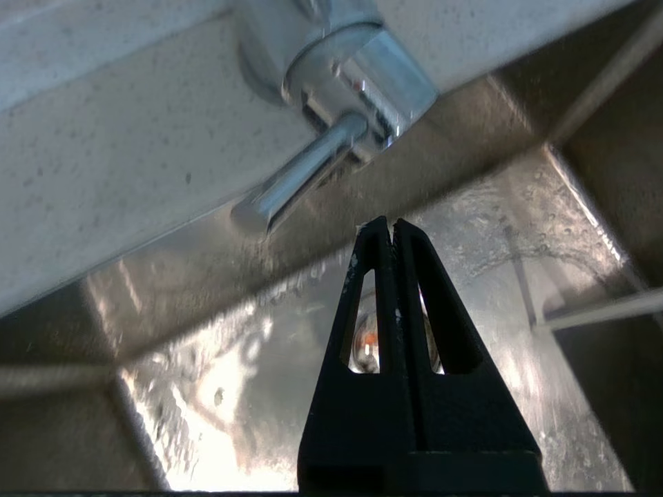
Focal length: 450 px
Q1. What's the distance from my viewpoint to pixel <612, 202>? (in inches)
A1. about 16.2 inches

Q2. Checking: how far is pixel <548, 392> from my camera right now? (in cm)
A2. about 40.3 centimetres

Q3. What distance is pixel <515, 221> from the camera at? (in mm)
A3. about 434 millimetres

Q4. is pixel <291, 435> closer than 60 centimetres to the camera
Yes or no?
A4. yes

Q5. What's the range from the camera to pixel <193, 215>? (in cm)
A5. about 22.1 centimetres

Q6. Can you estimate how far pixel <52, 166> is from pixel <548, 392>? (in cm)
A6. about 41.8 centimetres

